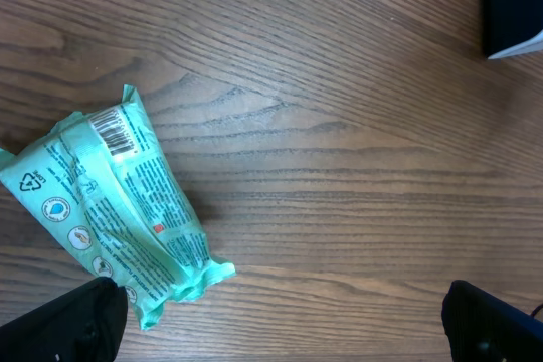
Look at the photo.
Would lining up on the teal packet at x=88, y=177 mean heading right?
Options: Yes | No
No
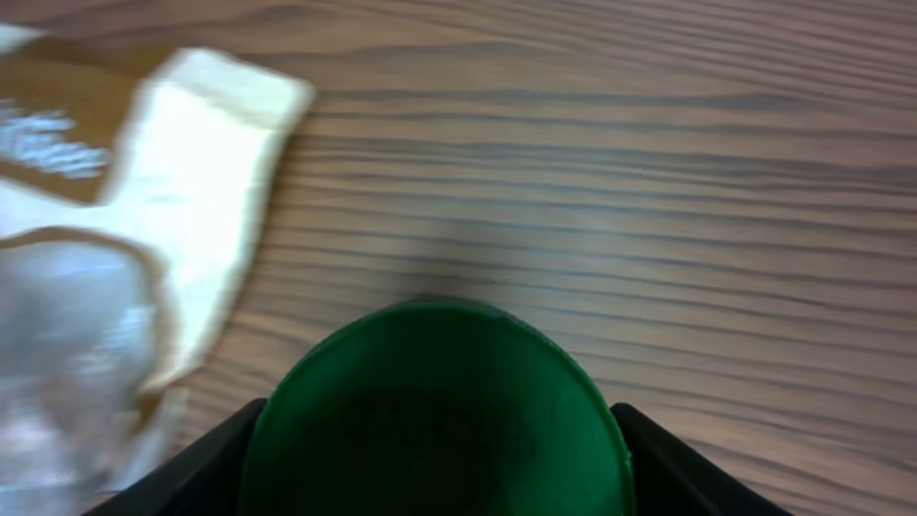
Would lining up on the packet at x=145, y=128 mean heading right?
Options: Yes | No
No
